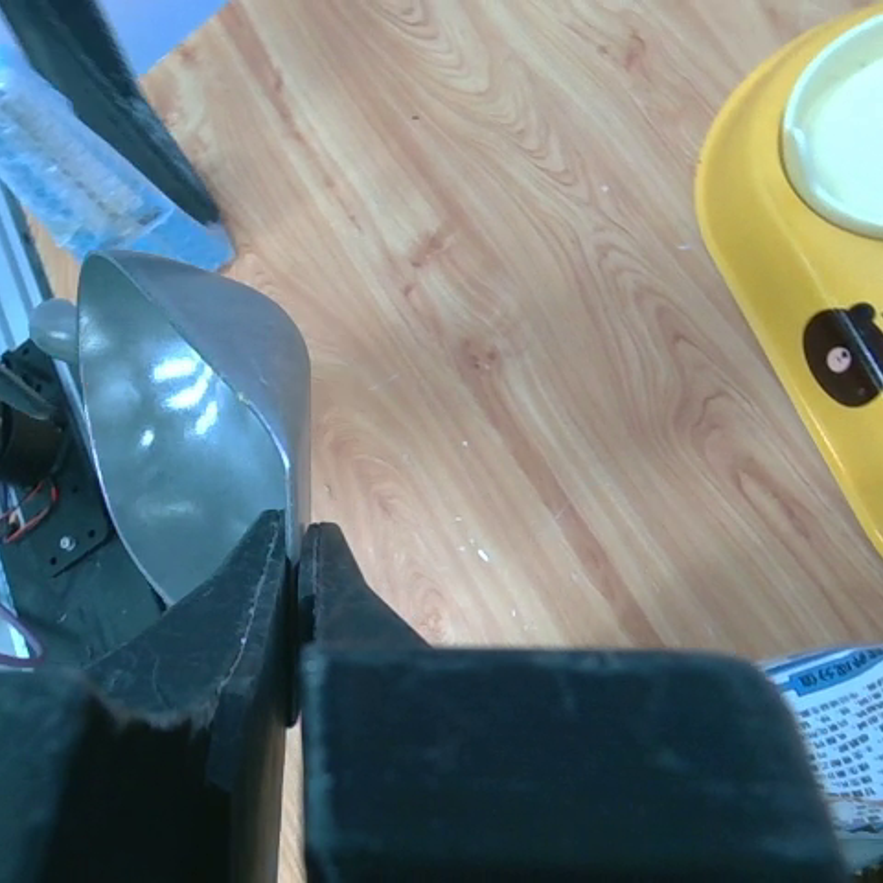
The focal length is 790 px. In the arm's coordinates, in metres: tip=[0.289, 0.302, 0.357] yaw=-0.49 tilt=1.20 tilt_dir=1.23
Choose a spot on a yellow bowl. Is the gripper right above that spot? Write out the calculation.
Yellow bowl: pixel (856, 302)
Where the gripper would land: (550, 627)
Gap right in the picture ≈ 0.168 m
Gap up in the picture ≈ 0.148 m
Picture right, in the arm's axes = (cos(yaw), sin(yaw)) = (cos(-0.49), sin(-0.49)) = (0.882, -0.471)
Picture up, in the arm's axes = (-sin(yaw), cos(yaw)) = (0.471, 0.882)
Move = gap right × picture right + gap up × picture up = 0.168 × (0.882, -0.471) + 0.148 × (0.471, 0.882) = (0.218, 0.051) m
Target = tip + move = (0.289, 0.302) + (0.218, 0.051) = (0.507, 0.353) m
Length of the move = √(0.218² + 0.051²) = 0.224 m
Lined up (within 0.02 m)? 0.224 ≥ 0.02, so no
